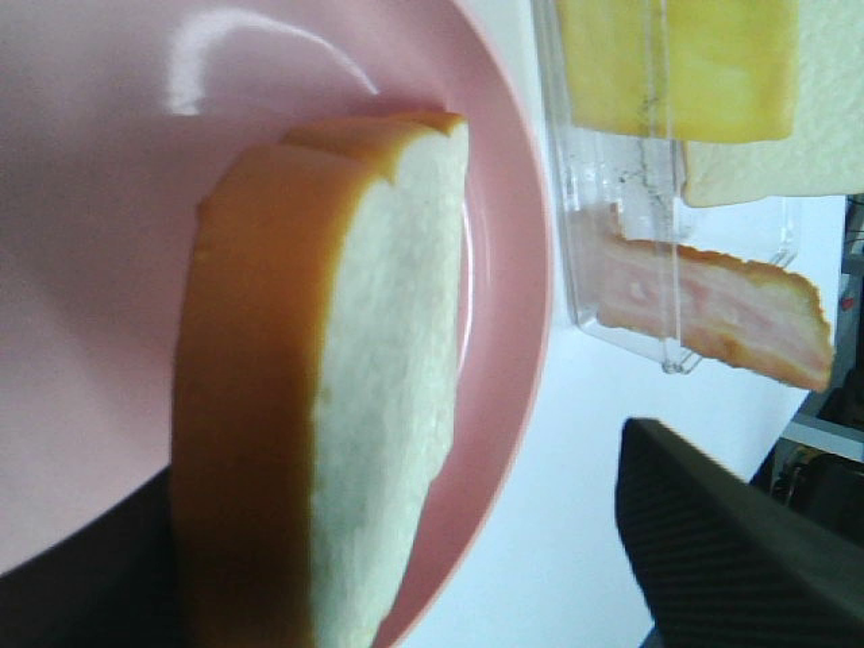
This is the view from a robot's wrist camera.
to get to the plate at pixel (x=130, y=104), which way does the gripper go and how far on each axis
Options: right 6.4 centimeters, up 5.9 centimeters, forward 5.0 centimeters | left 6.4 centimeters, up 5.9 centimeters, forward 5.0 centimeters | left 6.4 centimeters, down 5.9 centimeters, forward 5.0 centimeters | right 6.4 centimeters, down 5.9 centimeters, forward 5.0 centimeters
left 6.4 centimeters, up 5.9 centimeters, forward 5.0 centimeters
